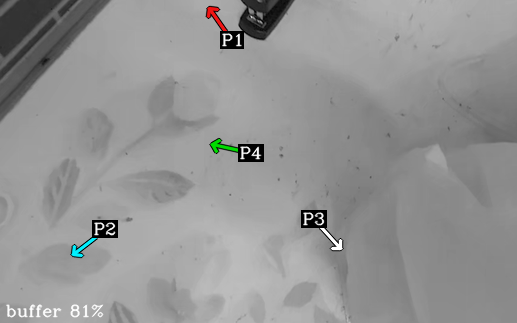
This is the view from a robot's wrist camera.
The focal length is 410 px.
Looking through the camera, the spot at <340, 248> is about 32.7 centimetres away.
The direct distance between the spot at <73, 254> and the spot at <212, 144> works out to 12.1 centimetres.
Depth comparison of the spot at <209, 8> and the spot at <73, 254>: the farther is the spot at <209, 8>.
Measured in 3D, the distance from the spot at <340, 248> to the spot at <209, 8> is 24.6 centimetres.
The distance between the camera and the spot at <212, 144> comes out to 36.3 centimetres.
